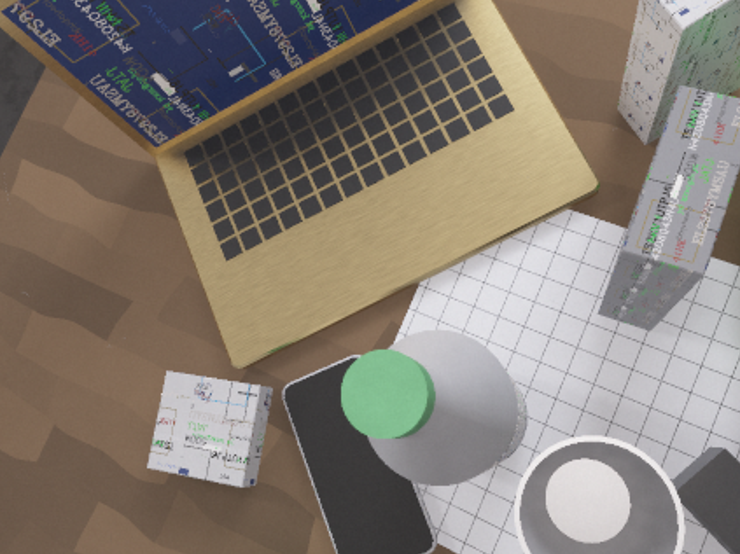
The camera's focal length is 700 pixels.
The photo places the box at pixel (x=712, y=14) at a depth of 38 centimetres.
Measured point to point, the box at pixel (x=712, y=14) and the bottle at pixel (x=459, y=402) are 26 centimetres apart.
From the viewpoint of this photo, the bottle at pixel (x=459, y=402) is 29 centimetres away.
The distance of the phone at pixel (x=356, y=481) from the spot at (x=683, y=79) is about 36 centimetres.
Relative to the camera, the phone at pixel (x=356, y=481) sits at a depth of 52 centimetres.
